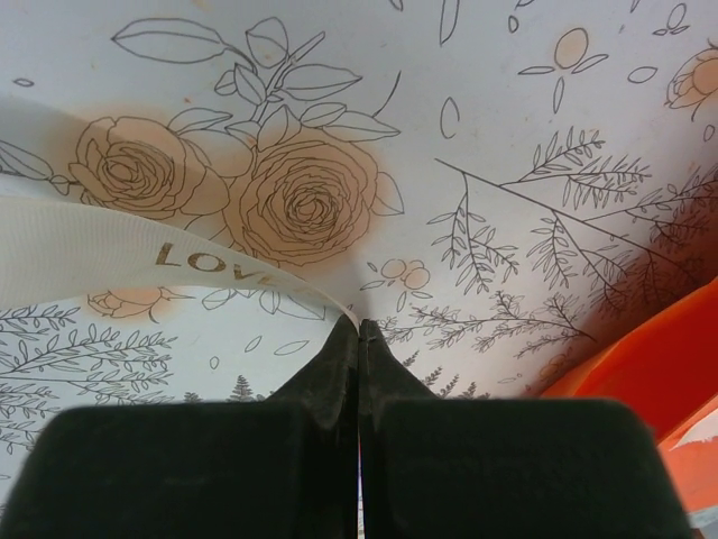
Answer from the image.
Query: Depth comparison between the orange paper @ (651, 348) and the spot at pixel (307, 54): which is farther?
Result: The orange paper @ (651, 348)
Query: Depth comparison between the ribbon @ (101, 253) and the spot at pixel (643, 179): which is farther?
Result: The spot at pixel (643, 179)
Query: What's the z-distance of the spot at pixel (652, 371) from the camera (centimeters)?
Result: About 15.7 cm
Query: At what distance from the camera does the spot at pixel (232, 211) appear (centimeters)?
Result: About 11.5 cm
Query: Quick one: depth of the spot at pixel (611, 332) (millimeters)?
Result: About 202 mm
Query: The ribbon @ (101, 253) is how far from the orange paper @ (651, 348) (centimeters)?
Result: About 18.4 cm
